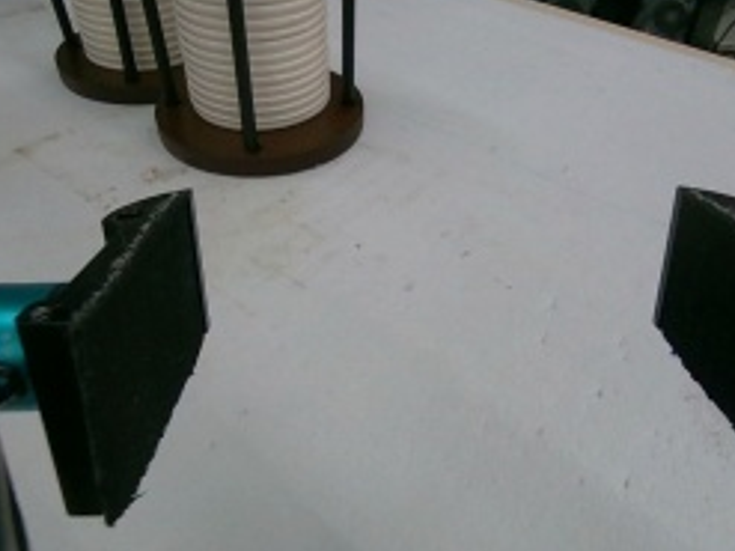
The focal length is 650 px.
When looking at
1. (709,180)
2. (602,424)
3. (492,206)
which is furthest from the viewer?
(709,180)

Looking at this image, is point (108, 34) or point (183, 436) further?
point (108, 34)

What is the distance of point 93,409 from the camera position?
74 mm

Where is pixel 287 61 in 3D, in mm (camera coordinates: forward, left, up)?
(296, 37, 98)

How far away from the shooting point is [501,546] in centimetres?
17.6

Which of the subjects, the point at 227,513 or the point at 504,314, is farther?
the point at 504,314

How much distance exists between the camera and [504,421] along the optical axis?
20.6 cm

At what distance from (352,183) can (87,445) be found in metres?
0.239

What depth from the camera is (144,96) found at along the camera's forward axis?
34.8 centimetres

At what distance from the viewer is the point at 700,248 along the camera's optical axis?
0.099 metres

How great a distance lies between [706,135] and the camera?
13.65 inches

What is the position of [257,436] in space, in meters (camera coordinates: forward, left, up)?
(0.200, 0.034, -0.049)

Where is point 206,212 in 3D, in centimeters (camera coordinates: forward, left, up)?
(28.2, 7.0, 2.7)

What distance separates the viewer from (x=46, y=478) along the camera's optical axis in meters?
0.188

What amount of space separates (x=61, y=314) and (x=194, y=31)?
24.6 centimetres

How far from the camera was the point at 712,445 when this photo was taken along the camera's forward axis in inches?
7.93

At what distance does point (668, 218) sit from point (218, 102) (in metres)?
0.214

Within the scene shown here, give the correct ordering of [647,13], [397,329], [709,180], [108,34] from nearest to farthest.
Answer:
[397,329], [709,180], [108,34], [647,13]

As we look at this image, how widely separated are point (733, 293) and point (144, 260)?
0.272 ft

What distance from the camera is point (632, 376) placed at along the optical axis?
221 millimetres

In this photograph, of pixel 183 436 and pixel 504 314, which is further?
pixel 504 314

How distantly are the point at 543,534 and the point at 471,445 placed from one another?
0.033 meters

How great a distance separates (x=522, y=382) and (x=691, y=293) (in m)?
0.121
